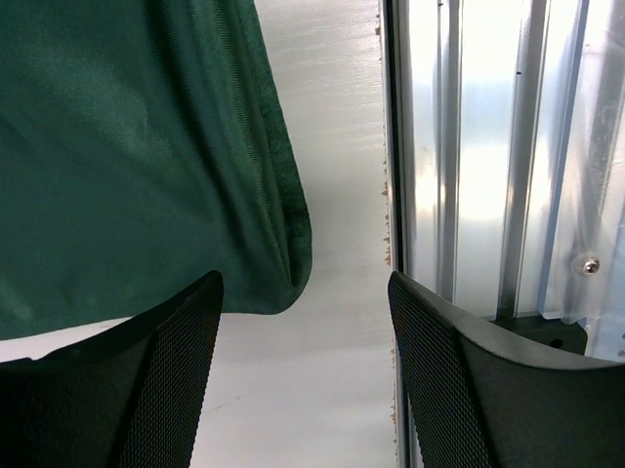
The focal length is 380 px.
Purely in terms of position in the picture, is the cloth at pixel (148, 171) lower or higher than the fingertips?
higher
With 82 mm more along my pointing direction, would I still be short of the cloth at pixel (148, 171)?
no
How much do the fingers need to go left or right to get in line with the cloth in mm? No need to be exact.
left by 61
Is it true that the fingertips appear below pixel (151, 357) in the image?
no
